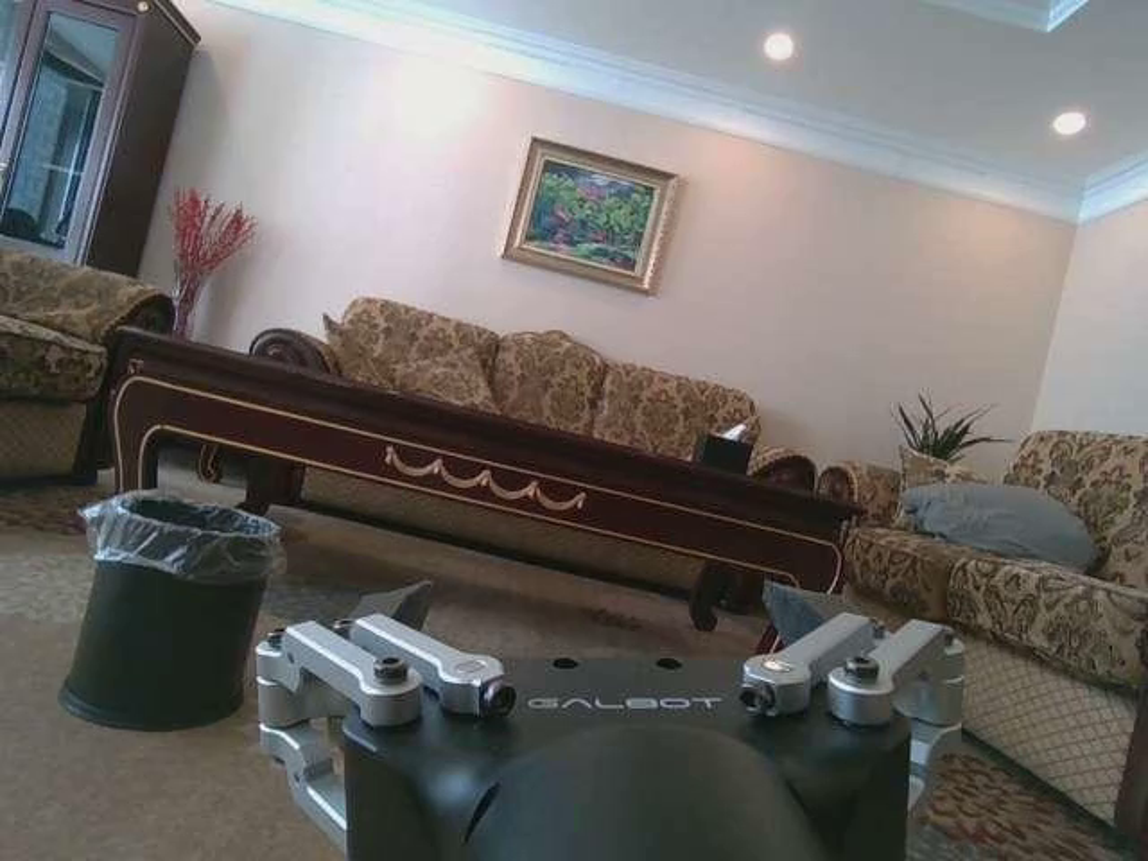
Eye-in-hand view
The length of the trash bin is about 13 in.
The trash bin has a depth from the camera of 35 in.
